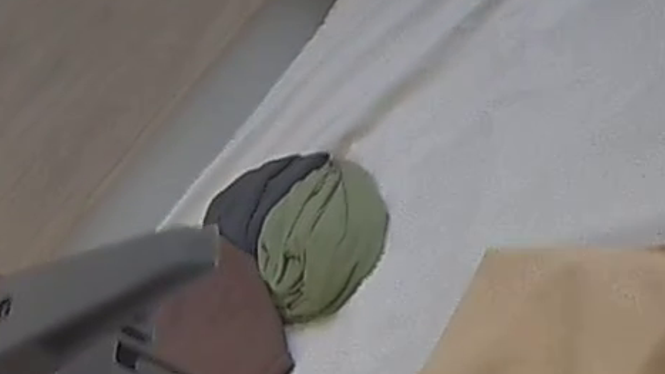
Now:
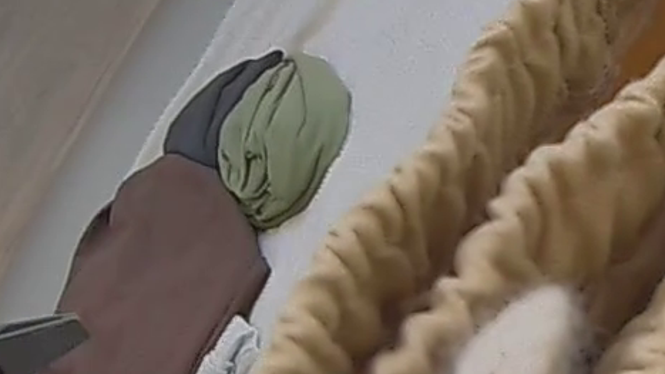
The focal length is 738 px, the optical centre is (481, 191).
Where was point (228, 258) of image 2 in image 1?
[257, 344]
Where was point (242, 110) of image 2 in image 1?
[287, 207]
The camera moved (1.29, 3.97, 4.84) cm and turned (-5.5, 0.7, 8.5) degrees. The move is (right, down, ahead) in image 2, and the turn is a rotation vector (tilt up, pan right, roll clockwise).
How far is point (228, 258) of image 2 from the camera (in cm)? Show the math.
Same point in image 1: (257, 344)
Lens distortion: too large to triangulate
Depth ≈ 44.8 cm
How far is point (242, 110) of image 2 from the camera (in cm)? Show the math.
Same point in image 1: (287, 207)
Lens distortion: too large to triangulate
Depth ≈ 50.6 cm
